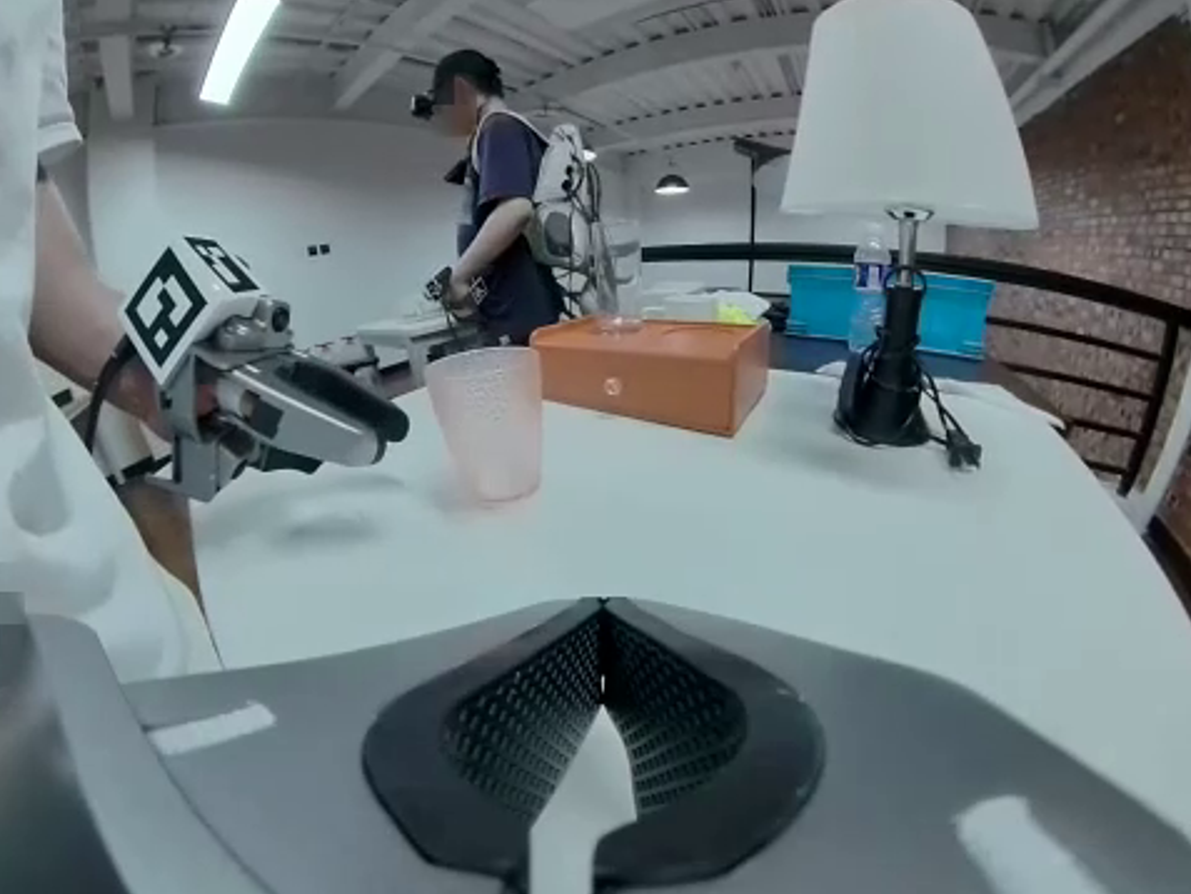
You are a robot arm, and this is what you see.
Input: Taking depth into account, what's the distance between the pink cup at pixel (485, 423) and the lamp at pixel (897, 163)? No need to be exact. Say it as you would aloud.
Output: Thirty-one centimetres.
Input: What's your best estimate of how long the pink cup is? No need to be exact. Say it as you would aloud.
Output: Twelve centimetres.
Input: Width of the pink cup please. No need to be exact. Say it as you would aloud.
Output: Seven centimetres.
